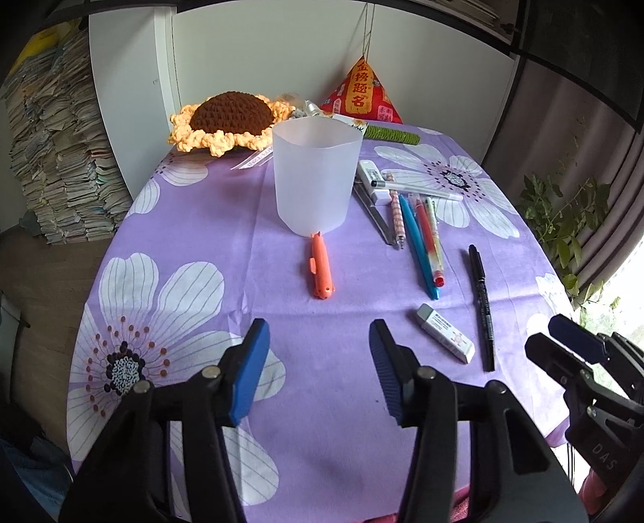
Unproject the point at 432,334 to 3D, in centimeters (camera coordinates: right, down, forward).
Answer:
(8.8, 5.7, 17.9)

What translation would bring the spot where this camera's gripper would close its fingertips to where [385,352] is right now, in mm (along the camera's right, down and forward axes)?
(25, 1, -38)

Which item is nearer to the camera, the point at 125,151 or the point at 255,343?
the point at 255,343

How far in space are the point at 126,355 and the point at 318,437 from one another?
162mm

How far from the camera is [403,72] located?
51.7 cm

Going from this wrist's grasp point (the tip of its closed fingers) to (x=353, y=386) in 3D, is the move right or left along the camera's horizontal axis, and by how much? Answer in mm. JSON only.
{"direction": "right", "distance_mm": 21}

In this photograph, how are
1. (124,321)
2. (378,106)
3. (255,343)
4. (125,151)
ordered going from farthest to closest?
(125,151)
(378,106)
(124,321)
(255,343)

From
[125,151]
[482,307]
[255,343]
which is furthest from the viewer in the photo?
[125,151]

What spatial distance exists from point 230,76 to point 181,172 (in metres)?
0.409

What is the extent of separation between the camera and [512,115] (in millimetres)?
585

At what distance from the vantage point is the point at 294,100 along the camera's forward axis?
1.068 feet

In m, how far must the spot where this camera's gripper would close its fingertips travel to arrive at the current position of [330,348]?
0.049

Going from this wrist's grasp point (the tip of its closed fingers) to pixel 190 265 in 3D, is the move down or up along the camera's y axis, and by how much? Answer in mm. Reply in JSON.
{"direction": "up", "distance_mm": 32}

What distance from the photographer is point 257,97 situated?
32.8 cm

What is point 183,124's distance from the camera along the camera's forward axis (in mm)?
291

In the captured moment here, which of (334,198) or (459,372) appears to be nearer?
(459,372)

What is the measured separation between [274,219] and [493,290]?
0.794 ft

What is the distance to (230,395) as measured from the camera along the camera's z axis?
0.067 meters

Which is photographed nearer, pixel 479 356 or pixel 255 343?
pixel 255 343

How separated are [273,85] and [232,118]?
0.370 metres

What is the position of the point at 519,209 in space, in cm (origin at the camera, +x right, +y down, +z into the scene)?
(49.5, -13.4, 46.7)

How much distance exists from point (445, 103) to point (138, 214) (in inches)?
33.05

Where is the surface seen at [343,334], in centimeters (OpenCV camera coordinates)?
(1.5, 5.4, 17.9)

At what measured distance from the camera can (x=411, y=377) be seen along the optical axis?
0.074 meters

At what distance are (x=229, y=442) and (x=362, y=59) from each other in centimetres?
72.0

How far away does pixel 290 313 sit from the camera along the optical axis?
186 mm

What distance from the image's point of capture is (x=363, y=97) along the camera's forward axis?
46.6 centimetres
